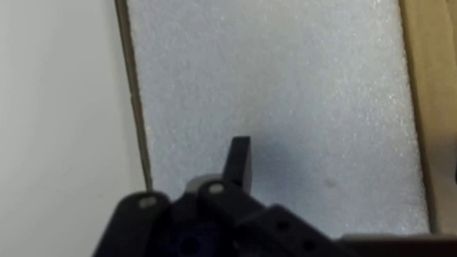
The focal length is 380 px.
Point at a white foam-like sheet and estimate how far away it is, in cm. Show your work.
Location: (273, 50)
Opposite edges: (140, 93), (405, 57)
Span in the image = √((405 − 140)² + (93 − 57)²) = 267 px
True span ≈ 11.9 cm
Distance from the camera = focal length × true span ÷ span in the image = 380 × 11.9 ÷ 267 = 16.9 cm
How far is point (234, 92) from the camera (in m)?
0.172
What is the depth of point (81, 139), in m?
0.204
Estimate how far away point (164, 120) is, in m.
0.175
